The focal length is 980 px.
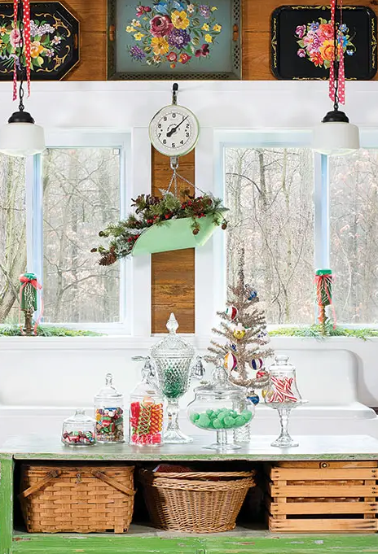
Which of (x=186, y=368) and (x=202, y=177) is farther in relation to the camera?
(x=202, y=177)

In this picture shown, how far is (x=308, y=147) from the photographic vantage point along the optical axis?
14.8 feet

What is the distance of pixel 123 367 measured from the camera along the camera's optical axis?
13.9 feet

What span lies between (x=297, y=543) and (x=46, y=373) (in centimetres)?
181

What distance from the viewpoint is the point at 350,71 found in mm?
4419

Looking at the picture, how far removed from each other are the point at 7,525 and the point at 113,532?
0.30m

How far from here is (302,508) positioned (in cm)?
277

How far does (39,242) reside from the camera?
14.6ft

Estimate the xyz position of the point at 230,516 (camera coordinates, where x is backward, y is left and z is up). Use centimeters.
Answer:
(-278, -12, -69)

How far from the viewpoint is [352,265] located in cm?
448

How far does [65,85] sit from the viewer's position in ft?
14.3

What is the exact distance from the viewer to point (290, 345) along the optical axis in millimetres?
4284

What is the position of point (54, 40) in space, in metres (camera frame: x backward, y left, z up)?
(-4.40, 0.60, 1.04)

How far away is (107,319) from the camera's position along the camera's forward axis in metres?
4.44

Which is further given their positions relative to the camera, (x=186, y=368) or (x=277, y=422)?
(x=277, y=422)

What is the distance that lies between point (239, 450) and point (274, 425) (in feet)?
3.45

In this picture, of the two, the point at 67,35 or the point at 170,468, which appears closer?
the point at 170,468

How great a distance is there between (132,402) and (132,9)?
7.11 feet

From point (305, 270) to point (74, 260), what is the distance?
105 centimetres

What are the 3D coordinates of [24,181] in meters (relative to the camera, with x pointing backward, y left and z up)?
(-4.50, 0.75, 0.43)

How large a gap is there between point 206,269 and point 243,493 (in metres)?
1.71
